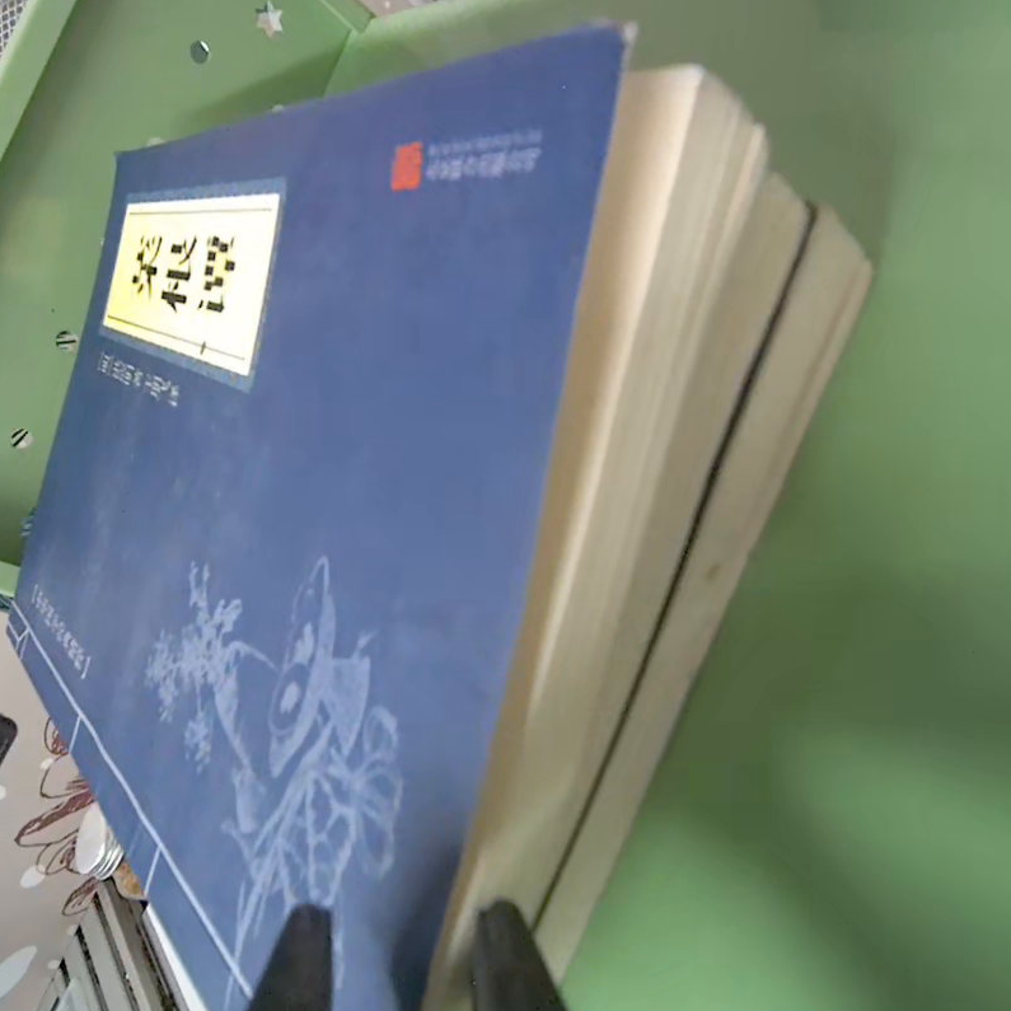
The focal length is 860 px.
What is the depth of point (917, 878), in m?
0.095
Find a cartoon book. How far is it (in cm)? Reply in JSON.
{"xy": [467, 321], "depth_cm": 10.2}
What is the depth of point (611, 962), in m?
0.116
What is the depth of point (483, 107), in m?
0.104
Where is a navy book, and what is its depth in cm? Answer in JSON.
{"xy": [272, 590], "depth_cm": 13.1}
